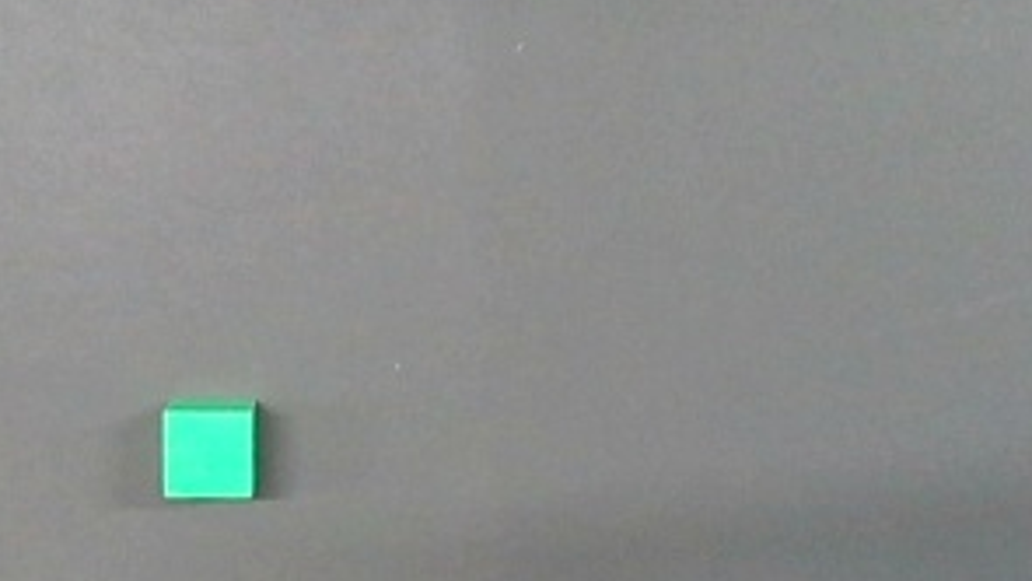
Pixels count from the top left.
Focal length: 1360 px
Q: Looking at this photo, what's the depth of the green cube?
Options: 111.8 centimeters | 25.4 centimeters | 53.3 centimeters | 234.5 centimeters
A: 53.3 centimeters
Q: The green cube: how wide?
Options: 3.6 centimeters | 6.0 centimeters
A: 3.6 centimeters
